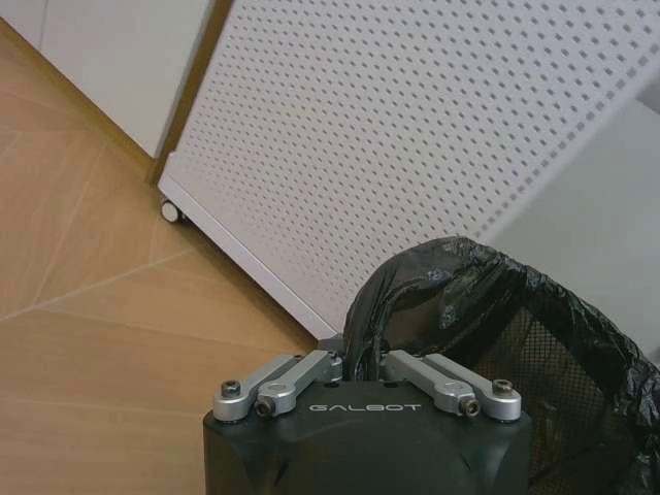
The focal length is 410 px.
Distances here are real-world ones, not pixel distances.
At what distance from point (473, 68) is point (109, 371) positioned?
63.2 centimetres

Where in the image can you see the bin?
[495, 341]

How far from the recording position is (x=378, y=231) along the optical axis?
2.073 feet

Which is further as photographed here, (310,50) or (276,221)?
(276,221)

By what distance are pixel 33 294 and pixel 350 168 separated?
1.634 feet

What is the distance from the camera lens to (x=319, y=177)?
25.67 inches

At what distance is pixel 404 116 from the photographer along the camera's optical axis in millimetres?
565

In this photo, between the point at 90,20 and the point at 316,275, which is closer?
the point at 316,275

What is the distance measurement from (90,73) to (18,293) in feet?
1.76

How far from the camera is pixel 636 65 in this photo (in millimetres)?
445

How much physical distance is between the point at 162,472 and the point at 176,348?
0.19 meters

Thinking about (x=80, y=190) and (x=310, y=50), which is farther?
(x=80, y=190)

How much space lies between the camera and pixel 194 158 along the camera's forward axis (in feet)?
2.49

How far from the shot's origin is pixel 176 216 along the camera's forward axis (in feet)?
2.73

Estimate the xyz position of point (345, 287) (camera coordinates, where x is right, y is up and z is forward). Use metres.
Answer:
(0.024, -0.058, 0.687)

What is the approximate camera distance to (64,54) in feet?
2.91

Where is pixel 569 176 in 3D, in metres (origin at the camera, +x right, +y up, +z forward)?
(0.557, 0.178, 0.945)

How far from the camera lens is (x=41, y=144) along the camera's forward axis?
32.23 inches
